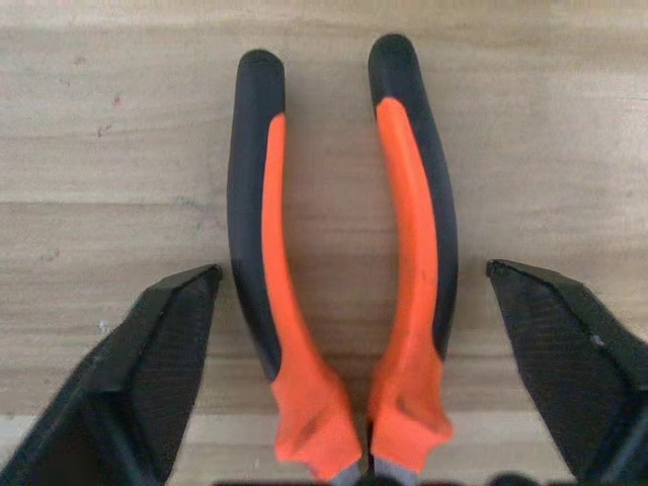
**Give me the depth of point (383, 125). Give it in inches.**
3.8 in.

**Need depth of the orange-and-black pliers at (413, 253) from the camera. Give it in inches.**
3.6 in.

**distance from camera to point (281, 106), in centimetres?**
9.6 cm.

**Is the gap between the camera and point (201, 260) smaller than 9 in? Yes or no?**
Yes.

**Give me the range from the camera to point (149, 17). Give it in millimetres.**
111 mm.

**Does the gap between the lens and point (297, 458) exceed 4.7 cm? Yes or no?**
Yes.

